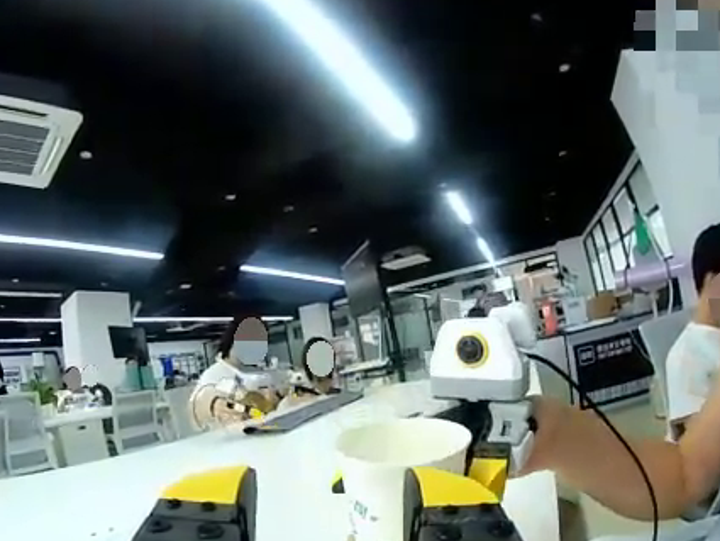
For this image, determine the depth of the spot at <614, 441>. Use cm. 26.1
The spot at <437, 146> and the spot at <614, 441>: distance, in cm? 349.8
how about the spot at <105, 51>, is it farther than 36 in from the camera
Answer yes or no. Yes
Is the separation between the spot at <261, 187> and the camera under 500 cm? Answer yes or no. Yes
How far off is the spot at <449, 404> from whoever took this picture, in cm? 28.0
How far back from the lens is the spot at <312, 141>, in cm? 303.1
